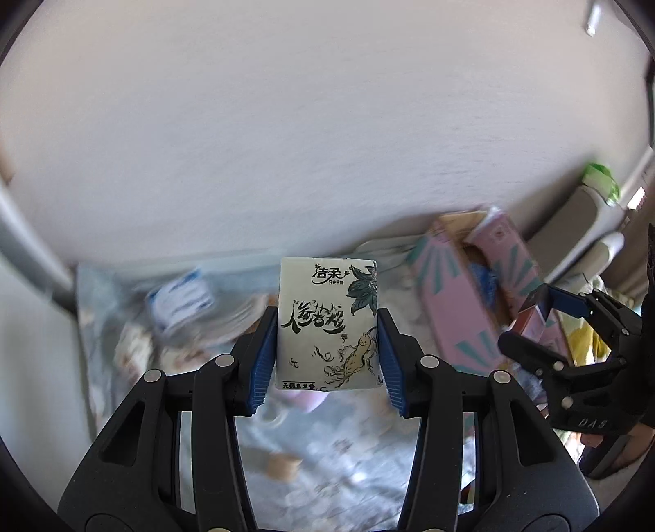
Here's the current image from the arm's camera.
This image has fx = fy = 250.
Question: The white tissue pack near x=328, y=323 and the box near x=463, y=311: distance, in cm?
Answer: ~23.5 centimetres

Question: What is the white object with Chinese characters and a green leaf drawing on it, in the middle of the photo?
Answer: A small printed tissue pack

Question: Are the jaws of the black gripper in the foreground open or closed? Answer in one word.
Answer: Open

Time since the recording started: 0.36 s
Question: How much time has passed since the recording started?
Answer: 0.36 seconds have passed since the recording started.

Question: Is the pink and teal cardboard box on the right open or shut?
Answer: The pink and teal cardboard box is open.

